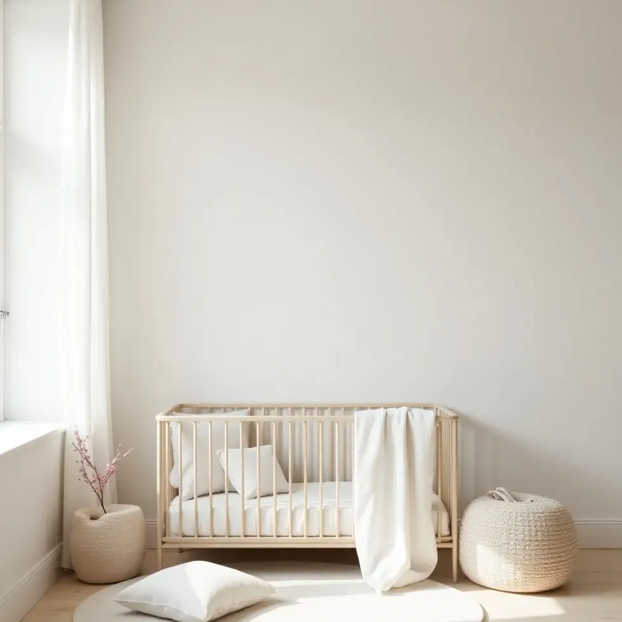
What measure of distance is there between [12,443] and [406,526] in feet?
5.01

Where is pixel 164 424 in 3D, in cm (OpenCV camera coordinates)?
(-60, 47, 292)

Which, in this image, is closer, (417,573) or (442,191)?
(417,573)

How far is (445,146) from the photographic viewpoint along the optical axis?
11.2 feet

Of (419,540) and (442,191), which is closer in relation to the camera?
(419,540)

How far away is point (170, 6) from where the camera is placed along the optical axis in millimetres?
3405

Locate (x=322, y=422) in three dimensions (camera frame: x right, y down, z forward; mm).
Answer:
(52, 492, 3133)

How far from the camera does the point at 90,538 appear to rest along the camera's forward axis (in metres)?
2.84

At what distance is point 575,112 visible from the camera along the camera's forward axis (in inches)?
135

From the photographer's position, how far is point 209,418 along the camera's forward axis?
2920 millimetres

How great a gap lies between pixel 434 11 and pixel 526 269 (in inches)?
51.8

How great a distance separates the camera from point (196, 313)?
3.42 metres

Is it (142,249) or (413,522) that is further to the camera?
(142,249)

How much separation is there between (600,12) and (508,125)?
693 millimetres

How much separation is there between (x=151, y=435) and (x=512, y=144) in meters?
2.22

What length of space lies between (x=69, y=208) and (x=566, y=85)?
2.38 m

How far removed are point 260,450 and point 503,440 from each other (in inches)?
46.7

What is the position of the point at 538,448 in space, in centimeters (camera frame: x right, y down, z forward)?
(109, 66, 343)

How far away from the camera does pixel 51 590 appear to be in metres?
2.83

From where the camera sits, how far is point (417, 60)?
3.42 metres

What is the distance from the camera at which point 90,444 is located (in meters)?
3.05
